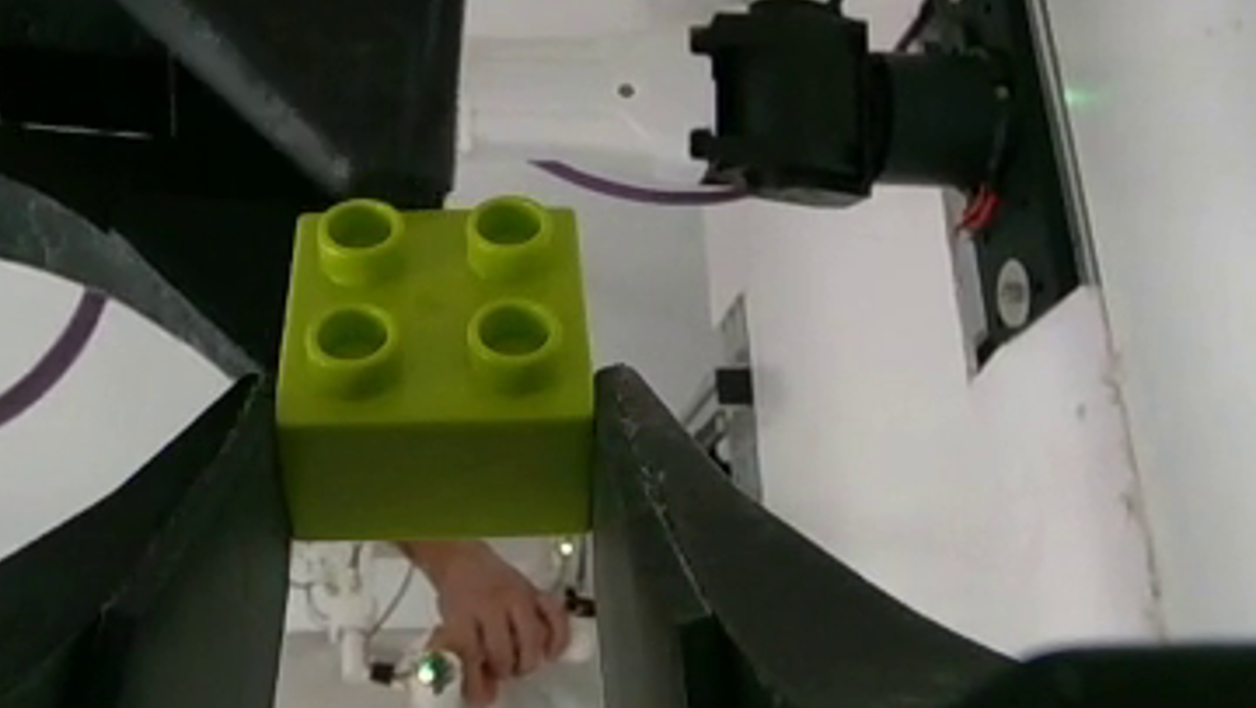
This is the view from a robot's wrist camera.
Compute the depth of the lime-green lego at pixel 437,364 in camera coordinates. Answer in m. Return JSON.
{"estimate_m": 0.144}
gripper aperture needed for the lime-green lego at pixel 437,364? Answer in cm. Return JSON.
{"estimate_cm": 3.2}
